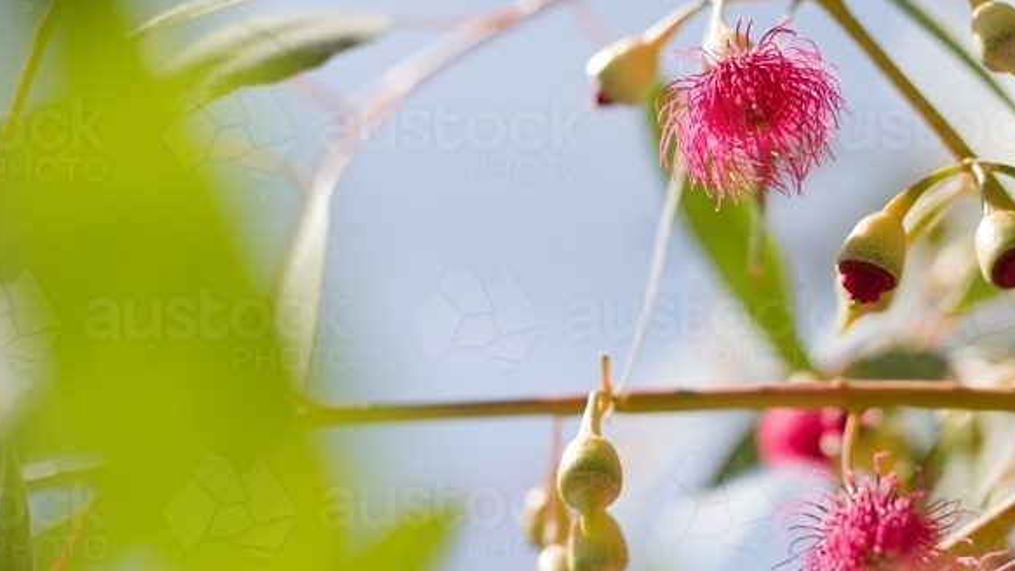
In this image, the depth of the green gum nut near (598, 556) is roughly 0.37 meters.
In this image, the depth of the pink eucalyptus flower near (752, 114) is roughly 0.40 meters.
In this image, the depth of point (310, 46) is roughly 0.45 meters.
In this image, the depth of point (161, 436) is roughly 0.29 meters.
In this image, the depth of point (87, 383) is roughly 0.29 meters.
